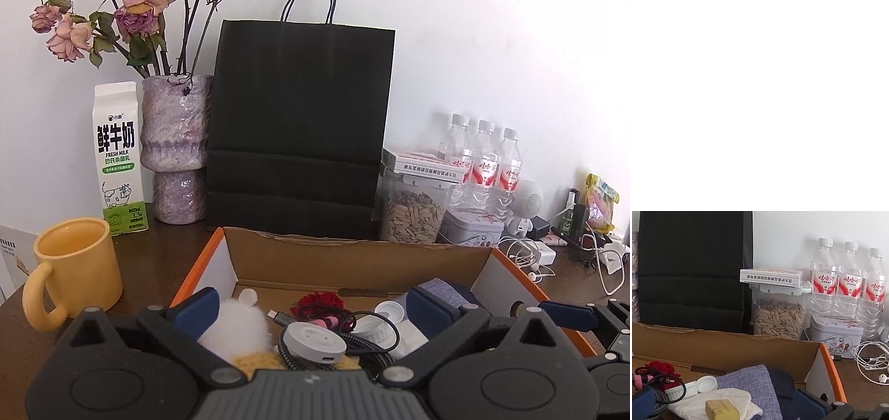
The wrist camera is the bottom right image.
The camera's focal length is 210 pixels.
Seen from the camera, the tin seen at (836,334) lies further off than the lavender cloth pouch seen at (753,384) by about 150 mm.
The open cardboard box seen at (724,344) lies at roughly 301 mm from the camera.
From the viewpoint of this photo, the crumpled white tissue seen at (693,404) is 186 mm away.
